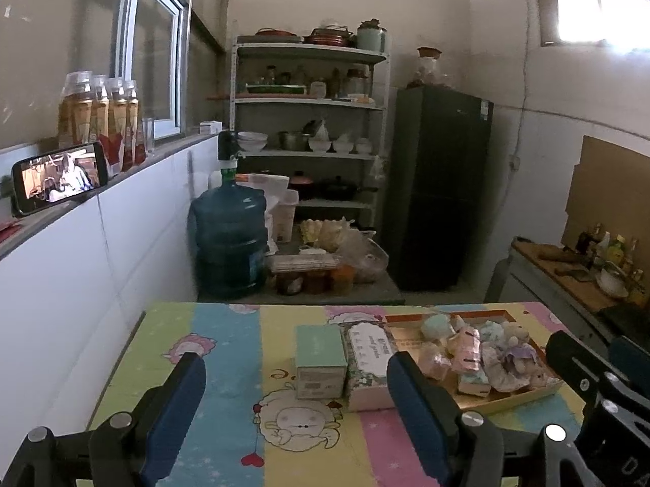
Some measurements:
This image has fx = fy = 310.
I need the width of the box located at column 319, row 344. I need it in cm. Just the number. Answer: 6.6
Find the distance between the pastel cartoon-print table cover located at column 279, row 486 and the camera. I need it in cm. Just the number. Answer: 29.4
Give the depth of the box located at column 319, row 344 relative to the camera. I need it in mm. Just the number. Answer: 423
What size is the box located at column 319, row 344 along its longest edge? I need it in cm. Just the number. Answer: 10.5
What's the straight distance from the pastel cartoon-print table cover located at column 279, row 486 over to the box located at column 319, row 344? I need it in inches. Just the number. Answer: 7.9
